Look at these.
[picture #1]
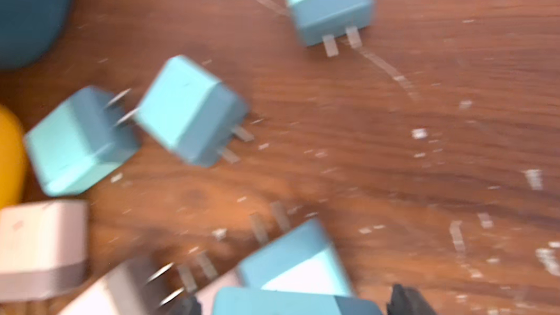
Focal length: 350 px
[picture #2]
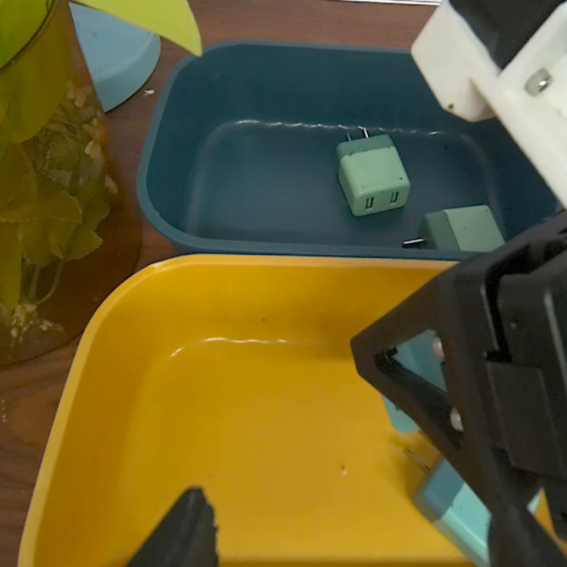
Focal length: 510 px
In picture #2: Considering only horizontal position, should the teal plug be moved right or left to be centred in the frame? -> Left.
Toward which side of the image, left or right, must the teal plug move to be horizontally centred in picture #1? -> Right.
